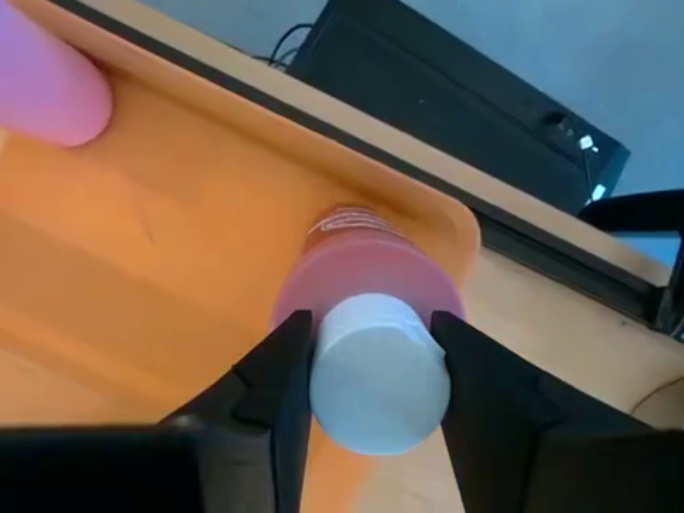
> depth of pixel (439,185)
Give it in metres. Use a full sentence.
From the lens, pixel (439,185) is about 0.245 metres away.
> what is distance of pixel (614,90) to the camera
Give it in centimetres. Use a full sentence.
In this image, the depth of pixel (614,90) is roughly 110.2 centimetres.
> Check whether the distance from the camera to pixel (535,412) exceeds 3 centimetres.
yes
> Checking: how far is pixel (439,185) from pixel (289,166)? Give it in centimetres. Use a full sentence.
A string stretched from pixel (439,185) to pixel (289,166) would measure 8.3 centimetres.
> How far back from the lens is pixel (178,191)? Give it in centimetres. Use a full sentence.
The camera sees pixel (178,191) at a depth of 25.7 centimetres.
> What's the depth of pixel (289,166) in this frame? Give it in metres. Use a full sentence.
The range from the camera to pixel (289,166) is 0.258 metres.
